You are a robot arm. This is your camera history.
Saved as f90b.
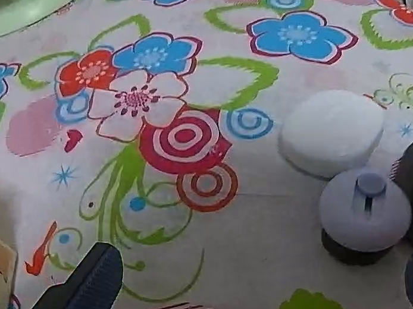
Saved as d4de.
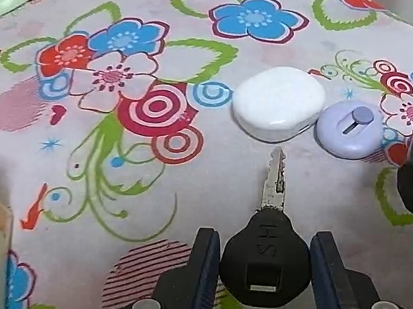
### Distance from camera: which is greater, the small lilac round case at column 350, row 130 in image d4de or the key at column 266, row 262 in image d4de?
The small lilac round case is the more distant one.

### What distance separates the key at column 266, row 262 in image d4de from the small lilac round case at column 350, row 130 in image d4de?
That's roughly 11.1 cm.

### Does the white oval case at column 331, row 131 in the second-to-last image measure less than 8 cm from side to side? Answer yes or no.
Yes

